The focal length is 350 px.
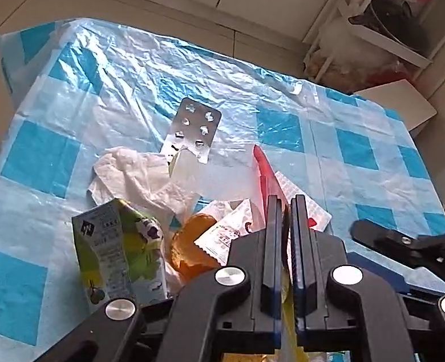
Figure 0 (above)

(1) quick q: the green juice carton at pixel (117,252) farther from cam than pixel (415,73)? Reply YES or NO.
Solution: NO.
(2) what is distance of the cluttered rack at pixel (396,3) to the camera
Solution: Roughly 98.4 cm.
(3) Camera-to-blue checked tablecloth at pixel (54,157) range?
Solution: Roughly 25.9 cm.
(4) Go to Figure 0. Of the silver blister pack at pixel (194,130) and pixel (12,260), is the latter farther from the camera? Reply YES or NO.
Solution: NO.
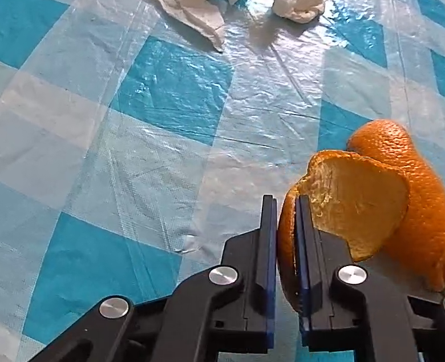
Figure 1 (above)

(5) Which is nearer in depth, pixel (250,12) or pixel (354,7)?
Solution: Pixel (250,12).
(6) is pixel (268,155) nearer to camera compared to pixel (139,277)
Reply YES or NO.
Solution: NO.
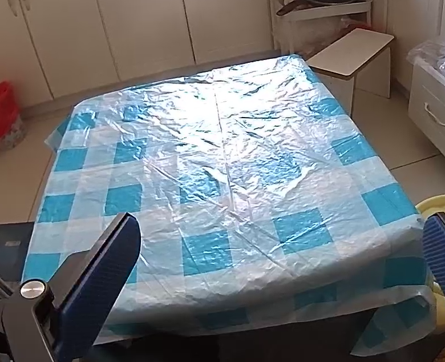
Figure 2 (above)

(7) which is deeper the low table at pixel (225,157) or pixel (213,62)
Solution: Pixel (213,62).
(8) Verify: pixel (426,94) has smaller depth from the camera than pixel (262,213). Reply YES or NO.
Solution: NO.
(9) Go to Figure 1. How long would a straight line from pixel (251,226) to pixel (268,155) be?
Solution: Roughly 3.9 cm.
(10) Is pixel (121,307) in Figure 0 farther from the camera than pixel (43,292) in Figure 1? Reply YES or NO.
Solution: NO.
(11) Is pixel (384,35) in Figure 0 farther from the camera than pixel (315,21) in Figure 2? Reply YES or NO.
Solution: NO.
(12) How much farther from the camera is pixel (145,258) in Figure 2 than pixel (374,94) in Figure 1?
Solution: 18.5 cm.
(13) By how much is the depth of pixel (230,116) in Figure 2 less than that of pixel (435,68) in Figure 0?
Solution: 42.9 cm.
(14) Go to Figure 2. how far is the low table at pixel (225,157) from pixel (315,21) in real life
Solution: Roughly 97.3 cm.
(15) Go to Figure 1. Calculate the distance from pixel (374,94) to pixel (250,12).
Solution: Roughly 10.2 cm.
